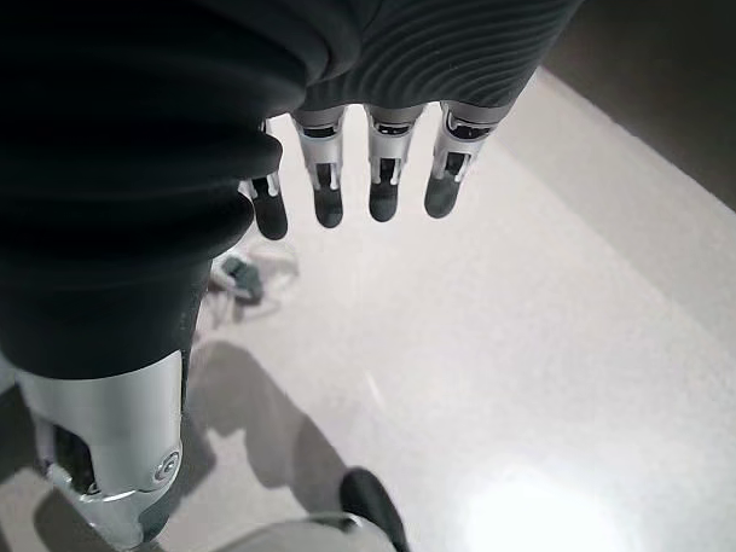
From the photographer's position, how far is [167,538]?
0.573 m

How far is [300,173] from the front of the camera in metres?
0.728

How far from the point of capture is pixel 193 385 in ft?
2.098

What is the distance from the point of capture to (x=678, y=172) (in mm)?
577

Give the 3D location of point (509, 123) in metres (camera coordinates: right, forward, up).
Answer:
(0.248, 0.665, 0.268)

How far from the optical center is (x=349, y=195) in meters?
0.690

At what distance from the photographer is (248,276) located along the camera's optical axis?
2.241ft

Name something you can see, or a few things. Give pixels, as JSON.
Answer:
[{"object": "floor", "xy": [520, 346]}]

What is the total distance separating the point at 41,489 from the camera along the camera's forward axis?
0.620m

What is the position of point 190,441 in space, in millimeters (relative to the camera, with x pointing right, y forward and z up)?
(-292, 611, -272)

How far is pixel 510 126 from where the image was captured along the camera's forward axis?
664 millimetres
